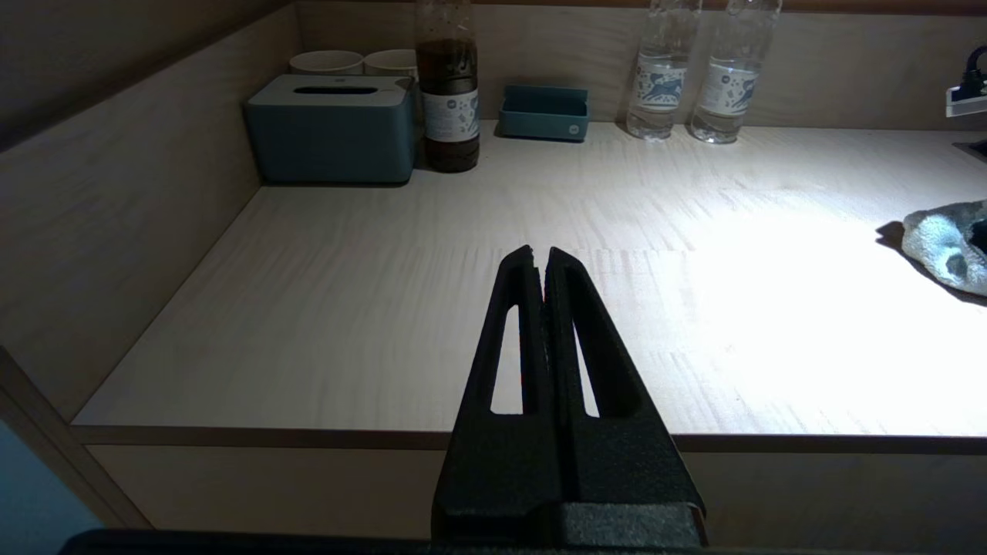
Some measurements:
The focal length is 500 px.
**How far is the small white care label at (450, 110) to the light blue fluffy cloth at (944, 237) in inches? Answer in a sentence.**
It comes to 19.2 in.

**teleop here, will the small white care label at (450, 110) fit between the pads at 6 in open? Return a boolean.**
True

**Please report the distance between the lens and the light blue fluffy cloth at (944, 237). Give it in inches. Tell me briefly.**
About 17.8 in from the camera.

